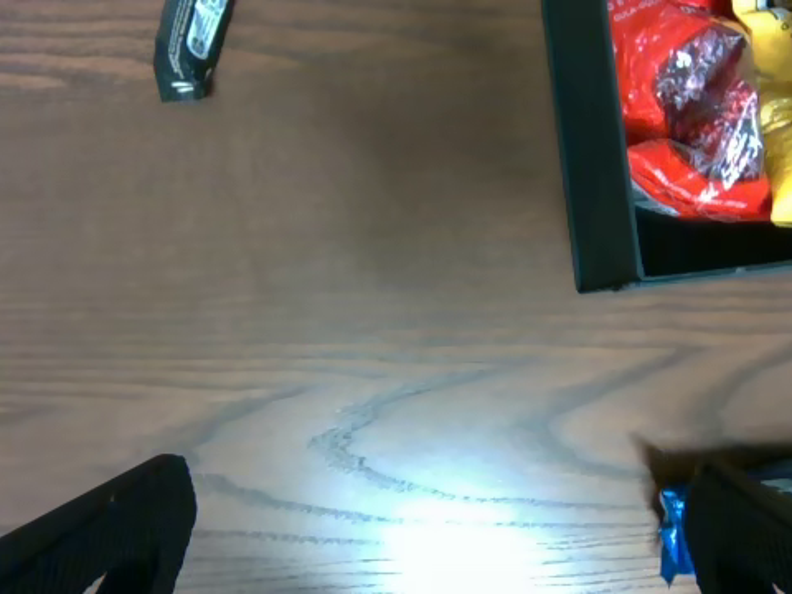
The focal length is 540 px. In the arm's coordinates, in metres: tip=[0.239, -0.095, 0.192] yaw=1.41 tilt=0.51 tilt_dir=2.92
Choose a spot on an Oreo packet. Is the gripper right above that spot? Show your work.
Oreo packet: at (190, 38)
Spot straight below the gripper: (419, 379)
Offset right in the image ≈ -0.123 m
Offset up in the image ≈ 0.180 m
Image right, in the arm's axes = (cos(yaw), sin(yaw)) = (cos(1.41), sin(1.41)) = (0.160, 0.987)
Image up, in the arm's axes = (-sin(yaw), cos(yaw)) = (-0.987, 0.160)
Move = offset right × image right + offset up × image up = -0.123 × (0.160, 0.987) + 0.180 × (-0.987, 0.160) = (-0.197, -0.093) m
New position = tip + move = (0.239, -0.095) + (-0.197, -0.093) = (0.042, -0.188) m
Distance to move = √((-0.197)² + (-0.093)²) = 0.218 m
Lined up (within 0.02 m)? 0.218 ≥ 0.02, so no
